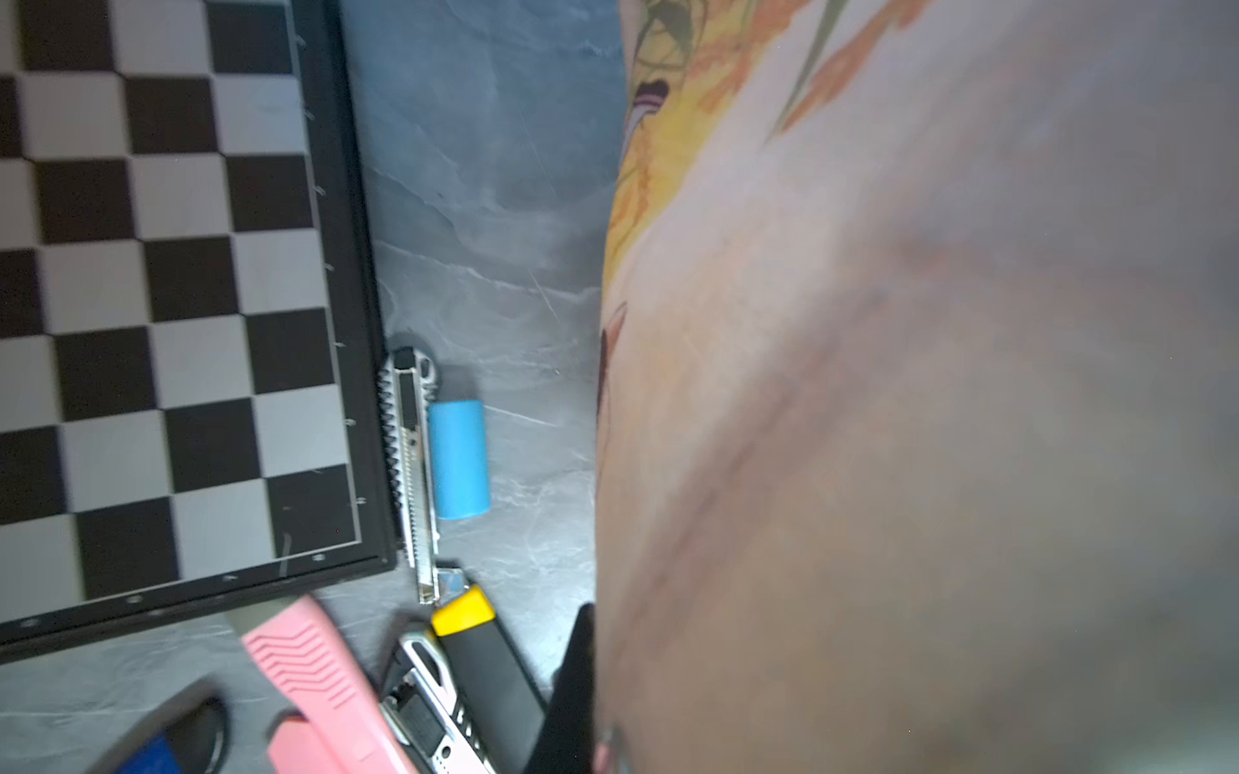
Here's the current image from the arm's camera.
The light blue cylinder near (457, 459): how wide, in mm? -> 29 mm
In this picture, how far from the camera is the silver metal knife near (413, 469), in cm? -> 23.0 cm
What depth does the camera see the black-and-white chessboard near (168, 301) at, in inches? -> 7.7 in
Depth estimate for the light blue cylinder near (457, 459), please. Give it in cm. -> 22.9 cm
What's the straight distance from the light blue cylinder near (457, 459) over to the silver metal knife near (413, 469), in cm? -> 2.4 cm
